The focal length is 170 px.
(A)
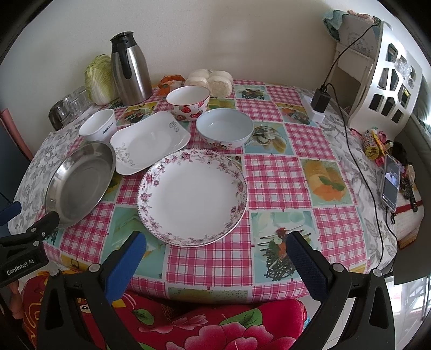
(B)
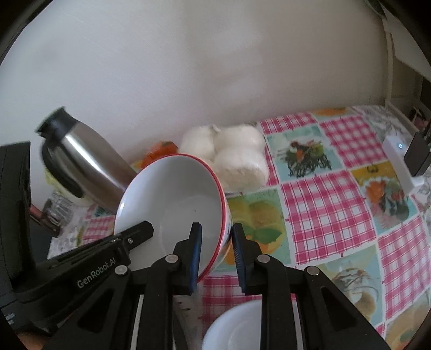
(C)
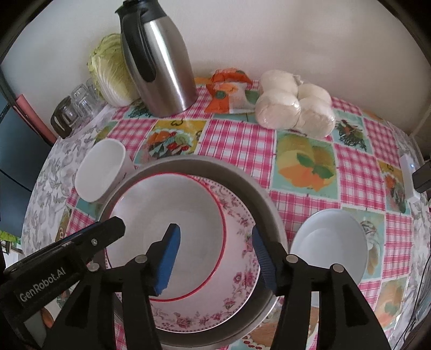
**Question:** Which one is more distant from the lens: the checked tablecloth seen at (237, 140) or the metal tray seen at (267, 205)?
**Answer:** checked tablecloth

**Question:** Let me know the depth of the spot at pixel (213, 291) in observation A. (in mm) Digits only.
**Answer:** 192

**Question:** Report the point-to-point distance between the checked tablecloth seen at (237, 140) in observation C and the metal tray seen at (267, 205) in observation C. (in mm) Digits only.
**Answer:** 143

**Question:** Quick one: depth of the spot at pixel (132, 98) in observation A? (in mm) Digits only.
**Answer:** 459

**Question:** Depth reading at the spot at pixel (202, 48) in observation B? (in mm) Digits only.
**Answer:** 246

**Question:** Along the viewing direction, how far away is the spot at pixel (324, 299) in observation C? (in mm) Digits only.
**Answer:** 51

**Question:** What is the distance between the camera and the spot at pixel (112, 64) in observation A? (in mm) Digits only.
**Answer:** 352

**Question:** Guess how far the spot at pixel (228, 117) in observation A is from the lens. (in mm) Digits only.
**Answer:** 340

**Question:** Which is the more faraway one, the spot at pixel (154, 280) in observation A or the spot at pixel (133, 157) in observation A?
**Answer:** spot at pixel (133, 157) in observation A

